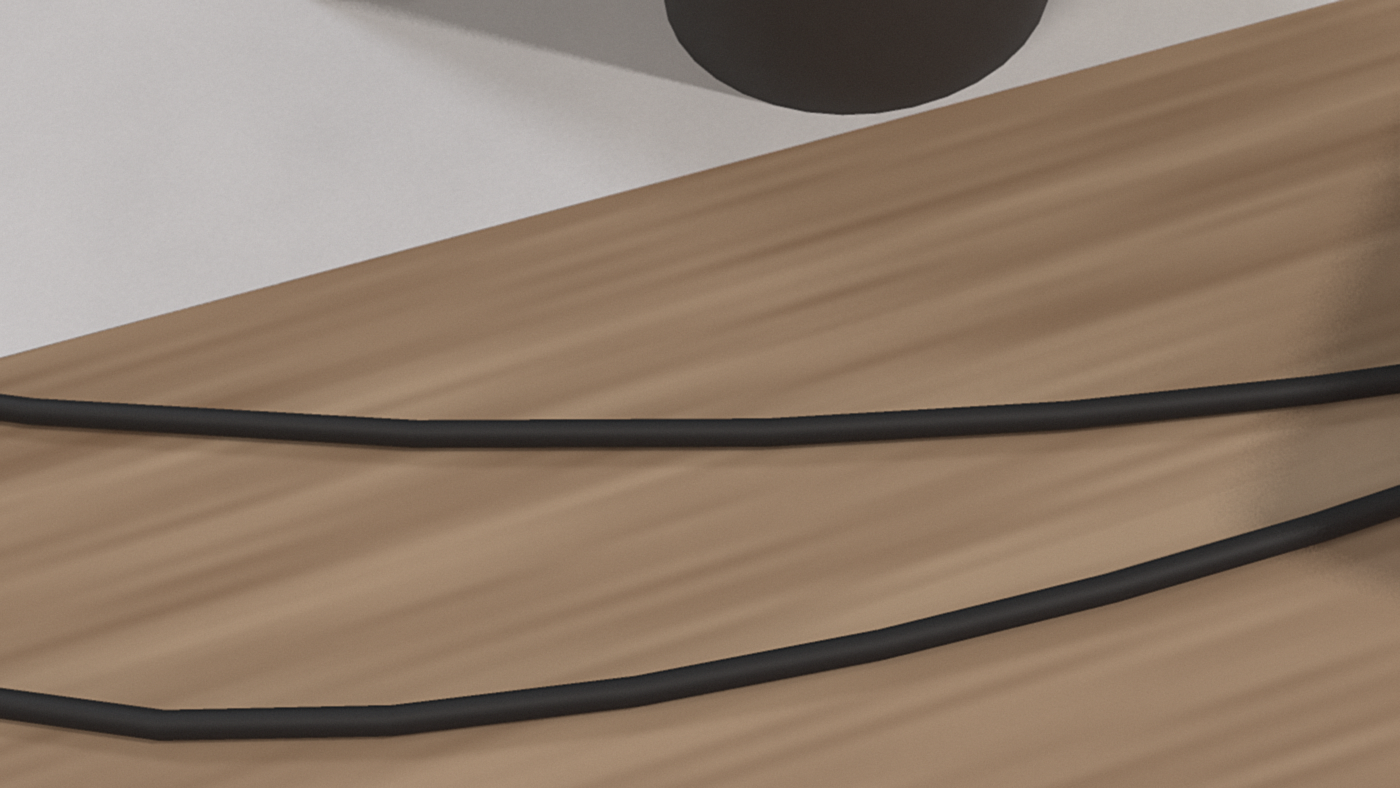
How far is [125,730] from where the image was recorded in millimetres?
207

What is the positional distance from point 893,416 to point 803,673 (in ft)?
0.119

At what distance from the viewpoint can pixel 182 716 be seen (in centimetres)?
20.6

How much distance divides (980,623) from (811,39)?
0.089m

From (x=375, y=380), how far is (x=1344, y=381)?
12.5cm

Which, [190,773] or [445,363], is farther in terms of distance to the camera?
[445,363]

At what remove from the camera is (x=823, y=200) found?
0.249 metres

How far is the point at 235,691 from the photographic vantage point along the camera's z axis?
0.695ft

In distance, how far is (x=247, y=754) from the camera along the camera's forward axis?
20.7cm

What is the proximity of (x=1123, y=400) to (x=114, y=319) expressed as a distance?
0.138 metres

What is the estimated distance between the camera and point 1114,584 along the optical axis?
0.205 metres

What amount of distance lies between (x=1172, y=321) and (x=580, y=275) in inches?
3.14

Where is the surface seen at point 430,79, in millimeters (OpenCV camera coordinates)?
(-41, -48, 270)

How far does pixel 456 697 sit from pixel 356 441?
1.62 inches

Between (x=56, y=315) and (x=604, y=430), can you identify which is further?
(x=56, y=315)

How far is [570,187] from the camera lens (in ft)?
0.835

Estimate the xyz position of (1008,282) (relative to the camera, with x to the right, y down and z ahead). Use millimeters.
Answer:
(41, -15, 237)

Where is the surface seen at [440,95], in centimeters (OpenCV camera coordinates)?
(-3.9, -4.5, 26.8)

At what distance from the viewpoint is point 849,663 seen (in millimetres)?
204

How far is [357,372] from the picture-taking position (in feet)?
0.783
